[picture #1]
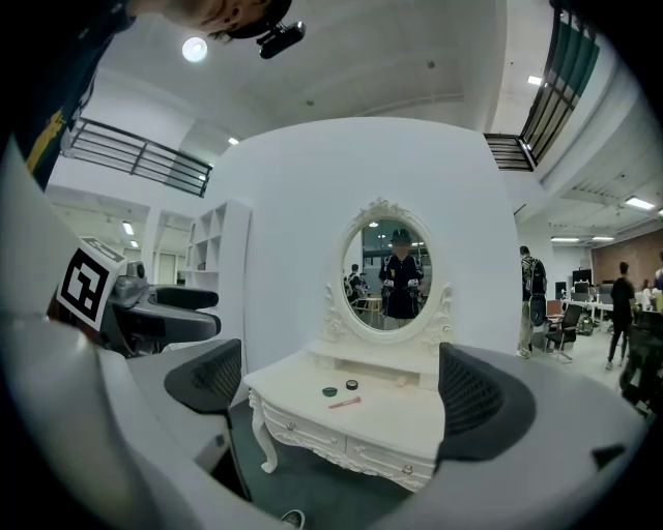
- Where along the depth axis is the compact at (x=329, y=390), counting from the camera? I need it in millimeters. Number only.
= 522
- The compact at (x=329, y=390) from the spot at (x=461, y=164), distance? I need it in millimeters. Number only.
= 1262
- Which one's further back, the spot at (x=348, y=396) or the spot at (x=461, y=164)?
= spot at (x=461, y=164)
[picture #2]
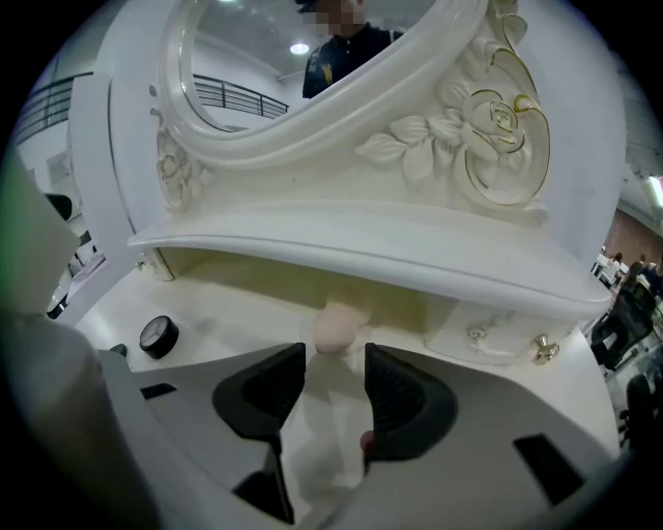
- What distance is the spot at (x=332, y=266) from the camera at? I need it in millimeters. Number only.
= 77
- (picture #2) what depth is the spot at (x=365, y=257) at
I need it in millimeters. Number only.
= 72
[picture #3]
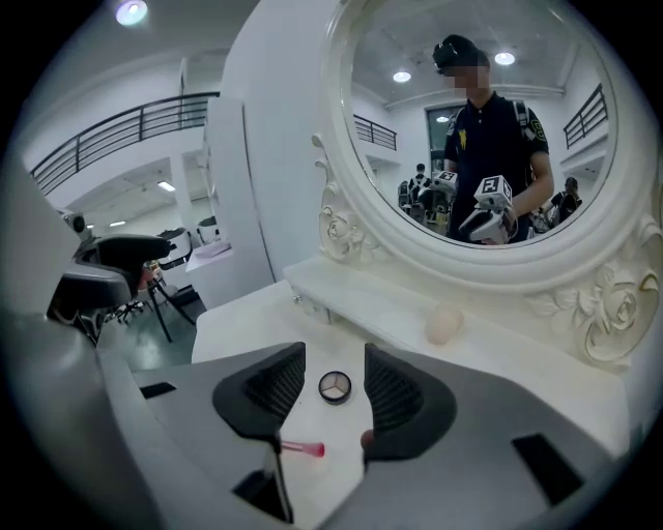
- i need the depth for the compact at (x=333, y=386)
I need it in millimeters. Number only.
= 201
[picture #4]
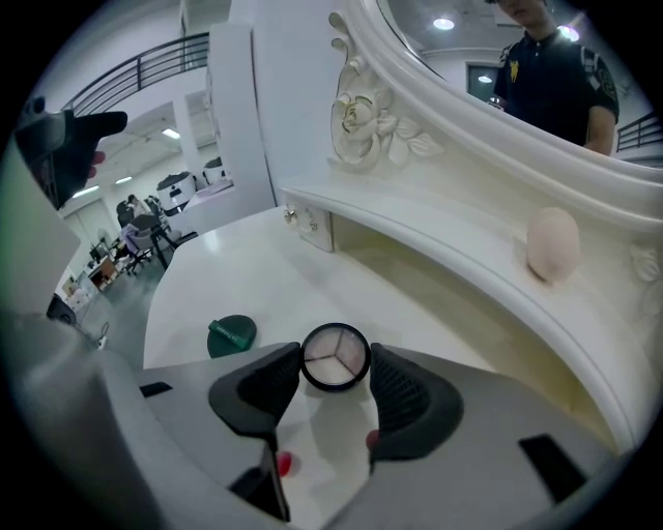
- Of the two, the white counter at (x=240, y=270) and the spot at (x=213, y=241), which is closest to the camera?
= white counter at (x=240, y=270)
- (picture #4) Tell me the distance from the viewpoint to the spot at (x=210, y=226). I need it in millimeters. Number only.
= 868
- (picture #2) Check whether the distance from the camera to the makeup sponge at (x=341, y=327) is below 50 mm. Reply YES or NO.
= NO
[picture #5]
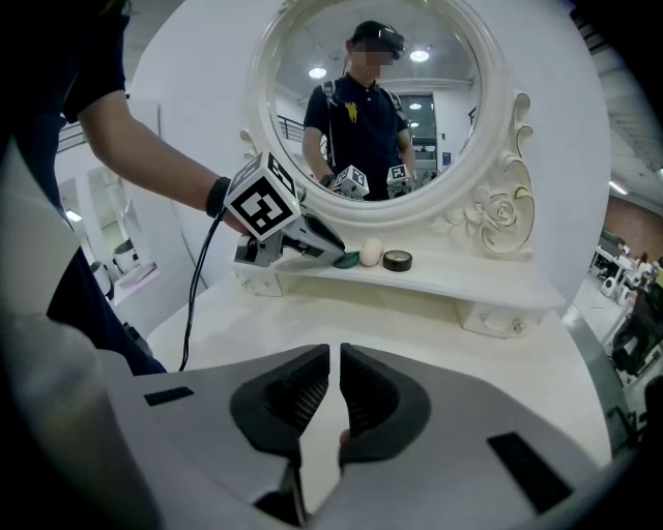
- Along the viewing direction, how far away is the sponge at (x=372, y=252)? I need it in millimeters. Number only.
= 257
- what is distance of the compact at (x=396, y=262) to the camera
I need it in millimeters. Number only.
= 240
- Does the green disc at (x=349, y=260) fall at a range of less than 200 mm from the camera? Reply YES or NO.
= NO
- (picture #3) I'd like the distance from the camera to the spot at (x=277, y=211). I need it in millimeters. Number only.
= 757
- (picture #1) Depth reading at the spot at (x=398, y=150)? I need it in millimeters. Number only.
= 771
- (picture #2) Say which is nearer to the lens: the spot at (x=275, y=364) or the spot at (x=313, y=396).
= spot at (x=275, y=364)
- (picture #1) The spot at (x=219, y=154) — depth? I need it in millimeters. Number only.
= 2606
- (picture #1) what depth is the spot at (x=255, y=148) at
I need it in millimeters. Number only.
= 1605
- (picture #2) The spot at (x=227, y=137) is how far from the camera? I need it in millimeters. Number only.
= 143
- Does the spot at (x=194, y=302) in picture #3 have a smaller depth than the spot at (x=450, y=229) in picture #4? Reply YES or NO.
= NO
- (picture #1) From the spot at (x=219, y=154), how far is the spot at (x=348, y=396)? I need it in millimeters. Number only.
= 4572
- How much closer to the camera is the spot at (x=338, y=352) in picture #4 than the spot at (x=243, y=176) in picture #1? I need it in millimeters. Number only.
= 1527
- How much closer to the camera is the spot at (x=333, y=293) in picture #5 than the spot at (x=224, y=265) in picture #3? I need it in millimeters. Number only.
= 638
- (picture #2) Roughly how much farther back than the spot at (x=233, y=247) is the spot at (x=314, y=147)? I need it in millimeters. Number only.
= 37
